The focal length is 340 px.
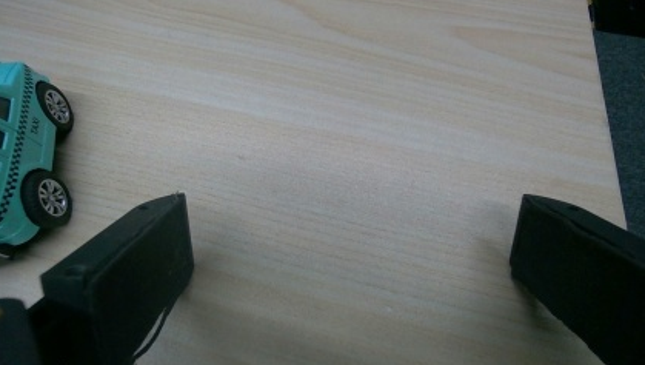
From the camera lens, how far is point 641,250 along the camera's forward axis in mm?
61

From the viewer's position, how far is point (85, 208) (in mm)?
107

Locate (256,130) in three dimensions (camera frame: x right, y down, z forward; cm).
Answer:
(-2.4, -1.9, 12.1)

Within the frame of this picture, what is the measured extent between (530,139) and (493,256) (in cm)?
4.8

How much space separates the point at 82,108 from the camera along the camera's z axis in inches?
4.95

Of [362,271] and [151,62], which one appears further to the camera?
[151,62]

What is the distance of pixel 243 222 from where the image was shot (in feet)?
0.343

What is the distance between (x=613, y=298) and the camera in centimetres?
6.1

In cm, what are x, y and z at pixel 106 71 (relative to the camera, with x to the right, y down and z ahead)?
(-8.7, -4.5, 13.4)

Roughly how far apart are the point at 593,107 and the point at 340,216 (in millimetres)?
106

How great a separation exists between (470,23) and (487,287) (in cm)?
11.3

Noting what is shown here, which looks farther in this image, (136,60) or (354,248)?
(136,60)

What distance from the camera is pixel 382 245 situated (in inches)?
3.98

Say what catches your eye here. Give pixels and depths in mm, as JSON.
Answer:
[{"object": "car", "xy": [22, 153], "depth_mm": 94}]

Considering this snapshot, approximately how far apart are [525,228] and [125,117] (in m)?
0.134

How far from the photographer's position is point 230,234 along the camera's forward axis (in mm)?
103

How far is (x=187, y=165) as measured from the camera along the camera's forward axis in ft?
0.373
